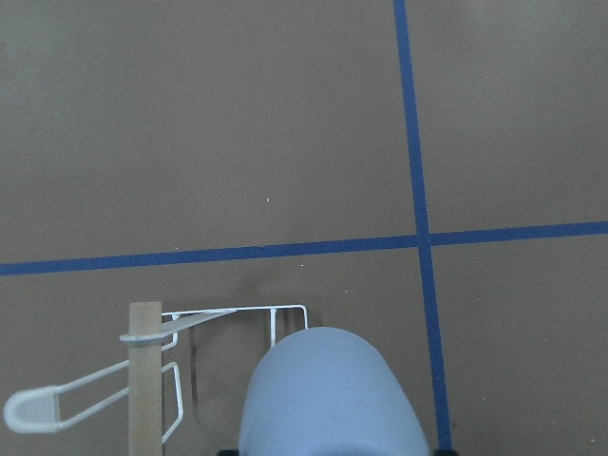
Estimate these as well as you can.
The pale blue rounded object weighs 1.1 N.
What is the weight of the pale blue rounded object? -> 1.1 N
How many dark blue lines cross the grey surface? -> Two
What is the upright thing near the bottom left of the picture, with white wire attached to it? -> A beige post
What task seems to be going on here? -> The gripper seems to be moving a pale blue rounded object at or near a white wire rack.
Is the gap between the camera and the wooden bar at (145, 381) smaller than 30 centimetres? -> Yes.
